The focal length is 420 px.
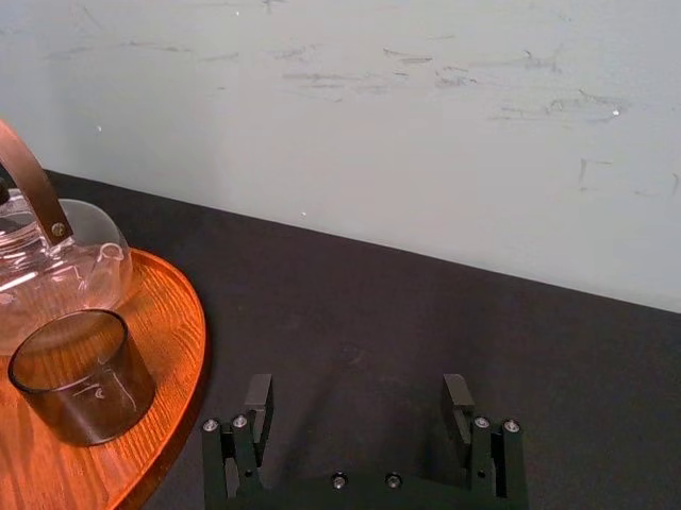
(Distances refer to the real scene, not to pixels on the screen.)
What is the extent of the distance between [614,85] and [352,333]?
10.19 inches

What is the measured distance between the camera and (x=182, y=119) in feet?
1.516

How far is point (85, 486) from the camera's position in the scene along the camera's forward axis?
0.246 metres

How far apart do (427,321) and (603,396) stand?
0.441 ft

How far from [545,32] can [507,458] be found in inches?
10.86

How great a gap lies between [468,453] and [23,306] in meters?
0.313

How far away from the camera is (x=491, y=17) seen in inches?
11.40

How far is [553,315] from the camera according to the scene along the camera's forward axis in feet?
1.153

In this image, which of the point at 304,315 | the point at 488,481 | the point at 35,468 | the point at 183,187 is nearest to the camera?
the point at 488,481

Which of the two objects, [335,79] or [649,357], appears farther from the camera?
[335,79]

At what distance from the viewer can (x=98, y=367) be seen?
9.36 inches

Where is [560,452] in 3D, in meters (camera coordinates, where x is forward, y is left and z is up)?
(0.258, -0.135, -0.119)

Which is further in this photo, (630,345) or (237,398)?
(630,345)

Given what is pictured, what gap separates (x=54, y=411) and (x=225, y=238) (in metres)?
0.253

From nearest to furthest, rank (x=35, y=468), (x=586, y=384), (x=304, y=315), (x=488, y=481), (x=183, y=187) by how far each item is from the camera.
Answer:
1. (x=488, y=481)
2. (x=35, y=468)
3. (x=586, y=384)
4. (x=304, y=315)
5. (x=183, y=187)

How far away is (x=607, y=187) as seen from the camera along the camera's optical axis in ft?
1.050

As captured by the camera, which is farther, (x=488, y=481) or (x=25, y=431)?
(x=25, y=431)

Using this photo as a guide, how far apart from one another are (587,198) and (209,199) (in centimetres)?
40.5

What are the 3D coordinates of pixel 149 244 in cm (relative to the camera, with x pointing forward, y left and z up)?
(45.6, 21.2, 1.8)

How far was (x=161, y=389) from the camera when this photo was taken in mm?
300

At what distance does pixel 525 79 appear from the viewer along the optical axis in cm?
30.2

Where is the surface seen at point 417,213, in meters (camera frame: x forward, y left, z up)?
(0.403, -0.072, 0.047)

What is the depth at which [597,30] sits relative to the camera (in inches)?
10.61
